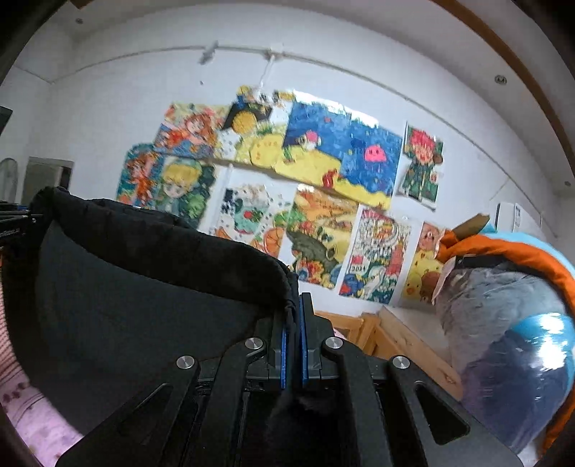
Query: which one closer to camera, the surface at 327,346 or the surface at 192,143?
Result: surface at 327,346
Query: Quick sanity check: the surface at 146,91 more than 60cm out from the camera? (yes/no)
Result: Yes.
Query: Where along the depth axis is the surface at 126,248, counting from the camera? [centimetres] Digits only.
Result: 14.4
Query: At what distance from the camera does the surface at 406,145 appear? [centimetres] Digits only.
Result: 83.9
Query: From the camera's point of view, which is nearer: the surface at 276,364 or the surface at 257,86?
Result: surface at 276,364
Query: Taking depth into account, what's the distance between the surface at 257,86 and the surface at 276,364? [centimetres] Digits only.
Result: 101.9
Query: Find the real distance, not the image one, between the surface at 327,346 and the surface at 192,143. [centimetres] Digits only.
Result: 94.8
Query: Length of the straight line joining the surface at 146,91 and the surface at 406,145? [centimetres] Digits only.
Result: 129.9
